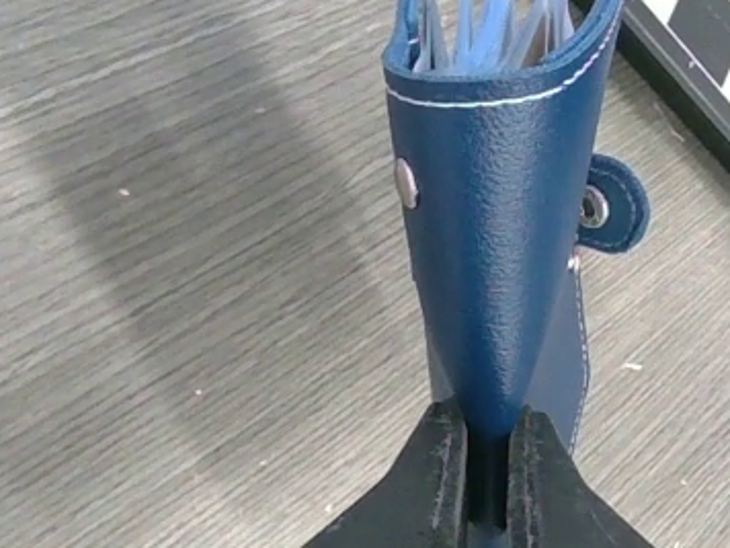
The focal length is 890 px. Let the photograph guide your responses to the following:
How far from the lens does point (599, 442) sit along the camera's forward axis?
0.988 feet

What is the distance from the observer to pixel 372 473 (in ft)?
0.840

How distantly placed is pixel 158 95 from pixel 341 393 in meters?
0.093

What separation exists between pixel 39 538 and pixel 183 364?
52mm

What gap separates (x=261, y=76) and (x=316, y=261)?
53 mm

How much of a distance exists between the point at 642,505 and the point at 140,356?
0.186m

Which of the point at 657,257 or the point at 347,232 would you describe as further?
the point at 657,257

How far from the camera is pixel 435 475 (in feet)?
0.356

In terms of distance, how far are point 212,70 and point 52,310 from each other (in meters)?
0.076

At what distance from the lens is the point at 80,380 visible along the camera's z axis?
0.727ft

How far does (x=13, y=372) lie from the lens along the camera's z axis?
21.5cm

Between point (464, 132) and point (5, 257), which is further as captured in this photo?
point (5, 257)

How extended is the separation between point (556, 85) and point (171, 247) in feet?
0.487

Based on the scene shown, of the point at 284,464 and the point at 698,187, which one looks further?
the point at 698,187

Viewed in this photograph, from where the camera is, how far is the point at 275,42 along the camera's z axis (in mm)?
256

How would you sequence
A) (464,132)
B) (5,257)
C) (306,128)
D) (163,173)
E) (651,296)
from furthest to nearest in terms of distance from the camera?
(651,296) > (306,128) > (163,173) > (5,257) > (464,132)

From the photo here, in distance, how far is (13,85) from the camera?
0.222 meters

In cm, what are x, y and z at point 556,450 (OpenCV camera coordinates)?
(2.6, 2.4, 11.6)

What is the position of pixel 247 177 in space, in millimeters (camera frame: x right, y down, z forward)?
(-31, -26, 248)

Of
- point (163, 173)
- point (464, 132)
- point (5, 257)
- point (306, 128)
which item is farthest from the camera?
point (306, 128)

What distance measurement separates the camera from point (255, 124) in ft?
0.823

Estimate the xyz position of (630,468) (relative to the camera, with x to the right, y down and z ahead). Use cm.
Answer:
(9.6, 7.0, 30.7)

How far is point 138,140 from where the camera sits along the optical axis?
0.235m
